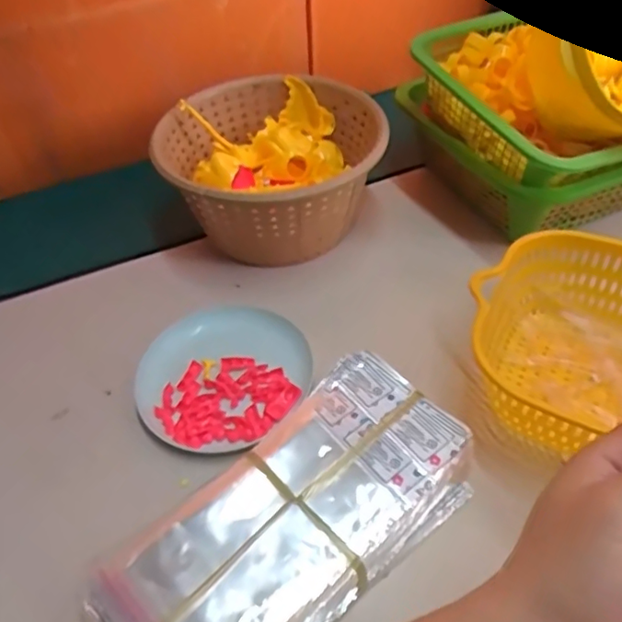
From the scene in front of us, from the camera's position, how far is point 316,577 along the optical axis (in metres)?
0.35

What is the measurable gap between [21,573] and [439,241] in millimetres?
472

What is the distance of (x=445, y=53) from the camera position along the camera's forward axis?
57.3 cm

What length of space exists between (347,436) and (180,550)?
0.440 ft

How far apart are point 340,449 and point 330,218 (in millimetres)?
238

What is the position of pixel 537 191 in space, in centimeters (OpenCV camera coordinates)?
(20.6, -10.8, 51.6)

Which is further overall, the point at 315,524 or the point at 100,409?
the point at 100,409

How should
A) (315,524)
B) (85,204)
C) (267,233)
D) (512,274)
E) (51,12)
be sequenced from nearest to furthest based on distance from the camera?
(315,524), (512,274), (267,233), (51,12), (85,204)

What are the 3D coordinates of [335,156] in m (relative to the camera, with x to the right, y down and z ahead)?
(0.027, -0.169, 0.623)

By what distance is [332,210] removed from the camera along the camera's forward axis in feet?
1.77

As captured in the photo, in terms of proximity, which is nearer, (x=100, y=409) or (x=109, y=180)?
(x=100, y=409)

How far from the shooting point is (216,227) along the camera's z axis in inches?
21.72

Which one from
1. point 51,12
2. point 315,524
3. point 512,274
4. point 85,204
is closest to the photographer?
point 315,524

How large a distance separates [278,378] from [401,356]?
0.373 ft

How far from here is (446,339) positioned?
0.52 meters

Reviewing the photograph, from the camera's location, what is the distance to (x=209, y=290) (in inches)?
22.23

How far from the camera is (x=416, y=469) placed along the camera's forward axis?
390 millimetres

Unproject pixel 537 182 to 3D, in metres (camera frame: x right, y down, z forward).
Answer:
(0.201, -0.114, 0.505)

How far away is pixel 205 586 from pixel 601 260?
1.315 ft

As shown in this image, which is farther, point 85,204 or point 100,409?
point 85,204

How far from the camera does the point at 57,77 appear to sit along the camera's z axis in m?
0.65

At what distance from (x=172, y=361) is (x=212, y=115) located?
11.66 inches

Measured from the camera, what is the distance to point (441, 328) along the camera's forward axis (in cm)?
53.1
